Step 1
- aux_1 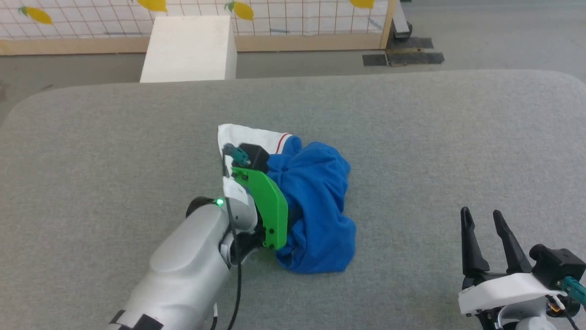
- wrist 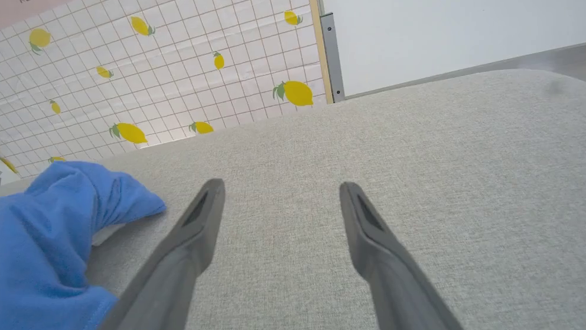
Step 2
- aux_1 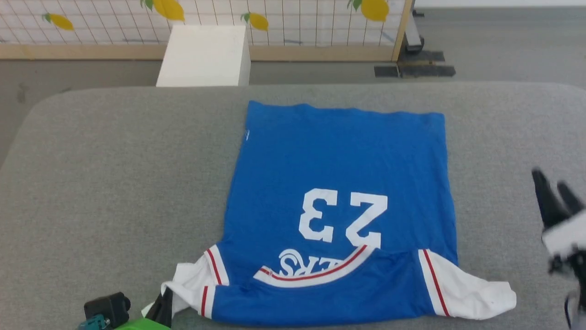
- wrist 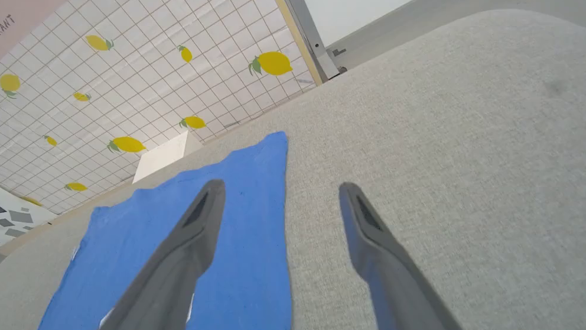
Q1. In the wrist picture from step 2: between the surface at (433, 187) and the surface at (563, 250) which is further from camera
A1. The surface at (433, 187)

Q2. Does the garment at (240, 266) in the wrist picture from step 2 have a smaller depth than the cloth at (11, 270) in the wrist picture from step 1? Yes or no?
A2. No

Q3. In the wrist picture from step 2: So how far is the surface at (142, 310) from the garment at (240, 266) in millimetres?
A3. 223 millimetres

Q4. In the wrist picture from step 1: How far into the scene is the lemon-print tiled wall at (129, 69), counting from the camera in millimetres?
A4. 835 millimetres

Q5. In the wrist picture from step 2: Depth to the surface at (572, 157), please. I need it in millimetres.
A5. 228 millimetres

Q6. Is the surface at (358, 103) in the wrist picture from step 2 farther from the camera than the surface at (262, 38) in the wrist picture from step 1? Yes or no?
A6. No

